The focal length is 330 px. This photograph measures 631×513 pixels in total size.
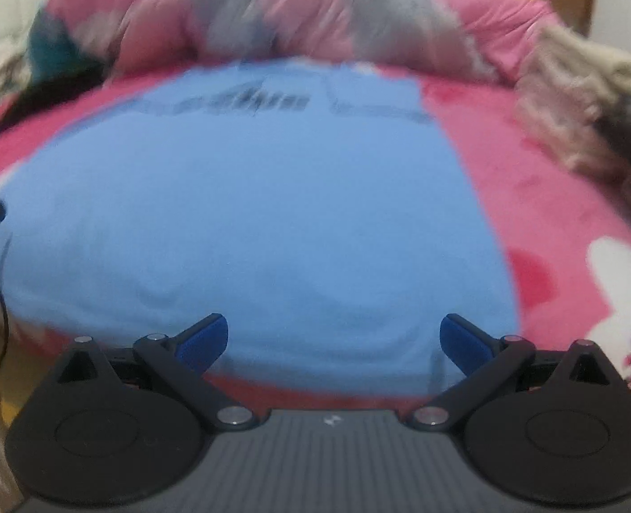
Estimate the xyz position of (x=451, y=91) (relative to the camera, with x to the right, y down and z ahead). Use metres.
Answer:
(0.246, -0.300, 0.521)

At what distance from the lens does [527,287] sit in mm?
173

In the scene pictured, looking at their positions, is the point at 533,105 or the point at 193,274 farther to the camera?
the point at 533,105

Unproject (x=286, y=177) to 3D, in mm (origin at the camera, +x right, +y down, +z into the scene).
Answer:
(-22, -60, 249)

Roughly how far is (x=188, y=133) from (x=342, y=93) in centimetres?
22.5

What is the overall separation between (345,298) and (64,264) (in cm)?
19.2

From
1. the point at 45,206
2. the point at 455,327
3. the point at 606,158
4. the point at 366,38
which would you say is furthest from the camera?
the point at 366,38

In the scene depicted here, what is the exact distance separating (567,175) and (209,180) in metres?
0.386

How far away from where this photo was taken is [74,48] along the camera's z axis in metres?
0.496

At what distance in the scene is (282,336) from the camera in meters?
0.154

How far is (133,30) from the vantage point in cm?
47.4

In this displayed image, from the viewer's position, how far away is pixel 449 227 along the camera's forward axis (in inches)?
8.08

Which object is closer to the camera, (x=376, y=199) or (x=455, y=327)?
(x=455, y=327)

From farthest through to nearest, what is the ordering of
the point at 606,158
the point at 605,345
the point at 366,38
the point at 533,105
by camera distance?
the point at 366,38
the point at 533,105
the point at 606,158
the point at 605,345

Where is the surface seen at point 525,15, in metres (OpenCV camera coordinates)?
(0.481, -0.555, 0.507)

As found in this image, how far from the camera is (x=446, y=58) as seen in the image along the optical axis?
556mm

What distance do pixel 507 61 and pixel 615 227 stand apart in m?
0.562

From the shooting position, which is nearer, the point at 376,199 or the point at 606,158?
the point at 376,199

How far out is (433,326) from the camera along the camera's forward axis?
0.506 feet

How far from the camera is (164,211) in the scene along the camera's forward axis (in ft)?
0.708

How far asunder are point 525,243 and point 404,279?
0.346ft

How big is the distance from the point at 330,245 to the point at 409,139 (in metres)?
0.181

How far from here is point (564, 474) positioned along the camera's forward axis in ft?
0.108
